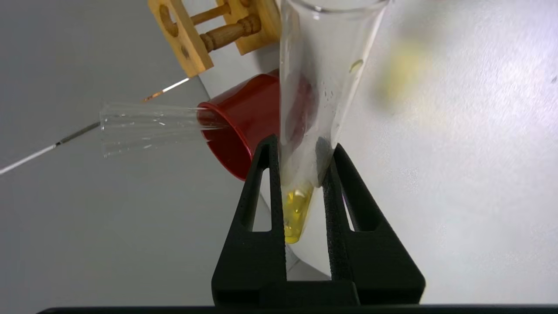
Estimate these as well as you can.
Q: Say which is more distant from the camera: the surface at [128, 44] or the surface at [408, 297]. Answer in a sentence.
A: The surface at [128, 44] sits farther back.
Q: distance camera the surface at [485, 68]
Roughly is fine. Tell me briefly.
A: 156 mm or so.
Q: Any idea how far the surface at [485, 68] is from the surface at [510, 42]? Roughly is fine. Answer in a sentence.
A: That's roughly 17 mm.
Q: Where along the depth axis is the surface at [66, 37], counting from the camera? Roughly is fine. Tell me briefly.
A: Somewhere near 328 mm.
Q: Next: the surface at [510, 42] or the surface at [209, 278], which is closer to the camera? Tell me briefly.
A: The surface at [510, 42], I think.
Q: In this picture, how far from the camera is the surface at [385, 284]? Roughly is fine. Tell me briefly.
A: Maybe 65 mm.
